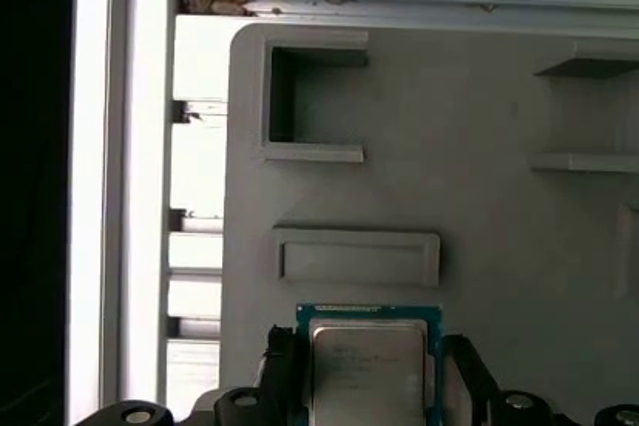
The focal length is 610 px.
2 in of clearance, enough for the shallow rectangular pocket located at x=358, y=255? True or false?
True.
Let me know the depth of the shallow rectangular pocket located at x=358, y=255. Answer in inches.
8.2 in.
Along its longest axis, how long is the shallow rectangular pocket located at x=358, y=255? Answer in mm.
54 mm.
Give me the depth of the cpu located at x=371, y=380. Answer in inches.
6.1 in.
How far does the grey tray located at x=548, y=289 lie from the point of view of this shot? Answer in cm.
21.9 cm.
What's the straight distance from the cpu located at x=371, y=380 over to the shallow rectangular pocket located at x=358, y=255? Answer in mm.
59 mm.
